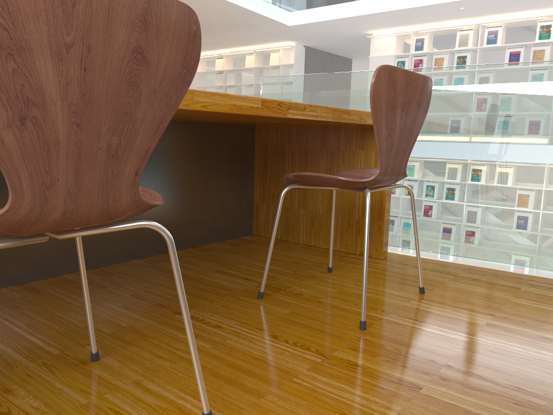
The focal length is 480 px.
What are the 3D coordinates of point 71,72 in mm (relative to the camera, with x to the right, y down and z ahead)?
(-249, -164, 581)

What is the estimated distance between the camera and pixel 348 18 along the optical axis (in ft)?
24.2

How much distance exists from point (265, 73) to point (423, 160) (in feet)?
41.7

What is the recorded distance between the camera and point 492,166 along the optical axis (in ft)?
6.13

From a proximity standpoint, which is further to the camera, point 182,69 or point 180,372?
point 180,372

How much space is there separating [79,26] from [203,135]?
1555 mm

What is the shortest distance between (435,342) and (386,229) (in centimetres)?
86

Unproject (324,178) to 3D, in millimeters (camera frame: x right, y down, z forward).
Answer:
(133, -82, 1331)

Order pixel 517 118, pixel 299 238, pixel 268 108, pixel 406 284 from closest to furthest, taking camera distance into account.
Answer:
pixel 268 108 < pixel 406 284 < pixel 517 118 < pixel 299 238

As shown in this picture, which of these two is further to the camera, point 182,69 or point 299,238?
point 299,238

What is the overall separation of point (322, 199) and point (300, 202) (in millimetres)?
125

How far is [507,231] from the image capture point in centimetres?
186

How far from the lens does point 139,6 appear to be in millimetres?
634

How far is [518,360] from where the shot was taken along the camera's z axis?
1120mm

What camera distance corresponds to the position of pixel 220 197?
2.25 metres

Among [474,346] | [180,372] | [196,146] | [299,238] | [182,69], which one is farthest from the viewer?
[299,238]

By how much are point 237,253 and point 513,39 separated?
8912 millimetres

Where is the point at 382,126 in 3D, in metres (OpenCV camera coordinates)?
(0.28, -0.22, 1.28)

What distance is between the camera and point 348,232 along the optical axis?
2.11 meters

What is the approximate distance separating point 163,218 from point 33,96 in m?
1.47

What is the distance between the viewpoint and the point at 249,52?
10085 mm

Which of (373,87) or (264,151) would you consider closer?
(373,87)

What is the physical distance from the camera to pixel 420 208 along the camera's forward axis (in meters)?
2.04
